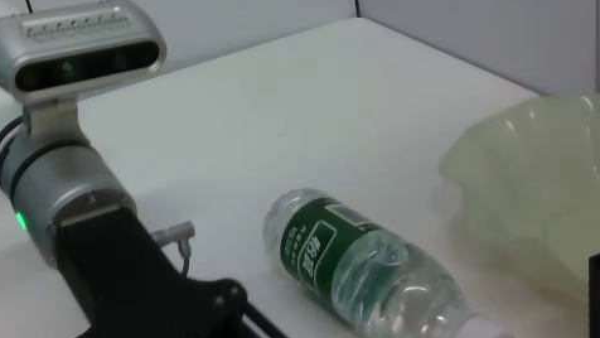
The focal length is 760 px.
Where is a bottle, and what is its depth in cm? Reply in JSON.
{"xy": [375, 280], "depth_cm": 43.9}
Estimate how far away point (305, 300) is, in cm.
50.7
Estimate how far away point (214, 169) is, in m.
0.700
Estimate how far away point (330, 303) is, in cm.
46.6
